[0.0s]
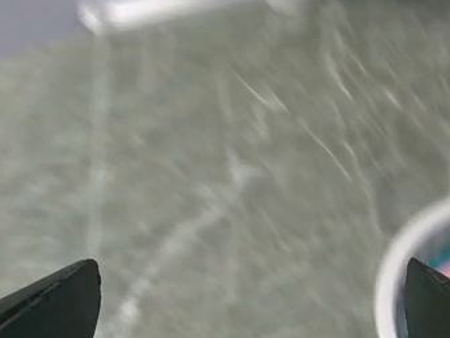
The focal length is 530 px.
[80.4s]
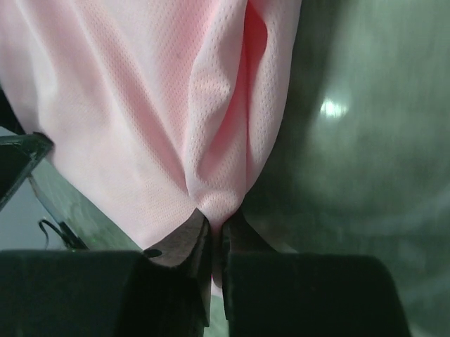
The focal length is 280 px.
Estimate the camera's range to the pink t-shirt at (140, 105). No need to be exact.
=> 0.13 m.
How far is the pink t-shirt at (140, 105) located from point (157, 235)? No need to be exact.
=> 0.08 m.
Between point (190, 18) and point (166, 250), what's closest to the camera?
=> Point (166, 250).
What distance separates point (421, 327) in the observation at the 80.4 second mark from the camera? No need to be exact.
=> 0.10 m.
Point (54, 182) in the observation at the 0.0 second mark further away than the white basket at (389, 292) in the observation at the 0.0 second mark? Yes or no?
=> Yes.
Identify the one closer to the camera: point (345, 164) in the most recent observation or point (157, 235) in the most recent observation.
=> Point (345, 164) in the most recent observation.
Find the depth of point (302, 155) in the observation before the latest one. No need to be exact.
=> 0.43 m.
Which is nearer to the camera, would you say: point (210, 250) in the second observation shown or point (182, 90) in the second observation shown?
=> Point (210, 250) in the second observation shown.
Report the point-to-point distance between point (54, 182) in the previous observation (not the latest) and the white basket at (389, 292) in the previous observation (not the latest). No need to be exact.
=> 0.30 m.
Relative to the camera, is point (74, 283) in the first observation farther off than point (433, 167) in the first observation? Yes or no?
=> No.
